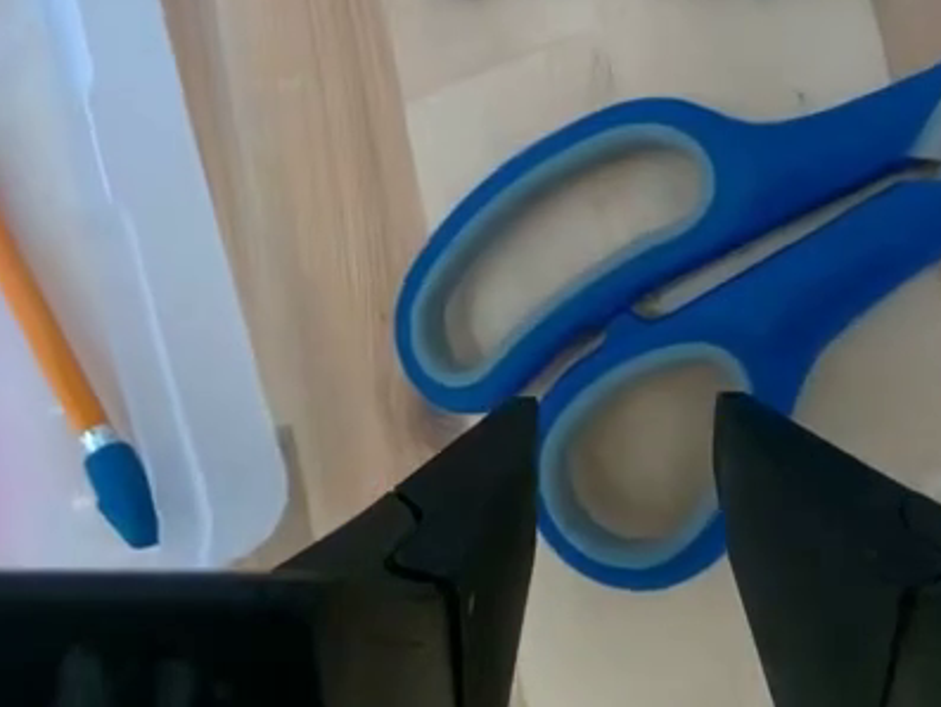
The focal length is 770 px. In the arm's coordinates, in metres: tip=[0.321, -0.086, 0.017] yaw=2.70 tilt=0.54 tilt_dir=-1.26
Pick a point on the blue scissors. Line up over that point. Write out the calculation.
Blue scissors: at (745, 304)
Where the gripper would land: (677, 415)
Offset right in the picture: about 0.014 m
Offset up in the picture: about 0.019 m
Picture right, in the arm's axes = (cos(yaw), sin(yaw)) = (cos(2.70), sin(2.70)) = (-0.904, 0.427)
Picture up, in the arm's axes = (-sin(yaw), cos(yaw)) = (-0.427, -0.904)
Move = offset right * picture right + offset up * picture up = 0.014 * (-0.904, 0.427) + 0.019 * (-0.427, -0.904) = (-0.021, -0.011) m
Goal = tip + move = (0.321, -0.086) + (-0.021, -0.011) = (0.300, -0.097) m
Distance to move = sqrt((-0.021)^2 + (-0.011)^2) = 0.024 m
Lined up before the move (within 0.02 m)? 0.024 >= 0.02, so no
